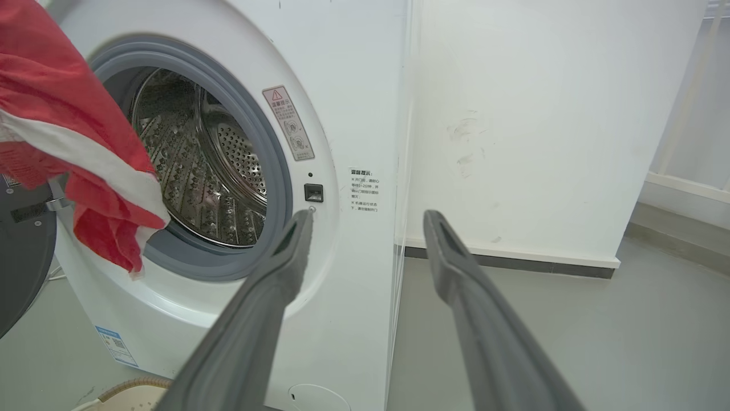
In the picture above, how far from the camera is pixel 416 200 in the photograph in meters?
0.940

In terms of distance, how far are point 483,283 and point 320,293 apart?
326 mm

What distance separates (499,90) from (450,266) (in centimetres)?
82.6

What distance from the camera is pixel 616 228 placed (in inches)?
32.34

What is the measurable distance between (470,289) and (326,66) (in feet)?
0.799

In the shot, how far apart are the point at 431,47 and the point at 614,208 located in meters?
0.711

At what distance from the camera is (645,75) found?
0.666 metres

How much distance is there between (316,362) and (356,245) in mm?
240

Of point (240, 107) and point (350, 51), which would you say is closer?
point (350, 51)

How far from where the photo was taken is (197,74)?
0.301 meters

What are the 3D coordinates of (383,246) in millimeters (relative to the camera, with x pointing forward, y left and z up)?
(324, -23, -51)

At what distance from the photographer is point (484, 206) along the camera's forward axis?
0.891 meters

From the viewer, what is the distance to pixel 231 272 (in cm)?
41.8

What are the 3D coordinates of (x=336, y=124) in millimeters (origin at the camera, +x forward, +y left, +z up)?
(278, 27, 78)

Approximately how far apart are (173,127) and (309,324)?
0.593m

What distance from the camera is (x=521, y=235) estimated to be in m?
0.897

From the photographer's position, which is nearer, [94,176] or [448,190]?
[94,176]

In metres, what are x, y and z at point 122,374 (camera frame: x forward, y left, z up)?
(0.607, 0.548, -0.392)

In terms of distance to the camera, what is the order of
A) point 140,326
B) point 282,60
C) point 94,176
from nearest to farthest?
point 94,176, point 282,60, point 140,326

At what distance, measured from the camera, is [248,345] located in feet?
0.201

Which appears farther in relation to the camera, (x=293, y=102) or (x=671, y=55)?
(x=671, y=55)

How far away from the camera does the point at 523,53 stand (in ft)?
2.334

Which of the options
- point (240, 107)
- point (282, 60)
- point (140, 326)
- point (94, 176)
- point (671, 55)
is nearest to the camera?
point (94, 176)
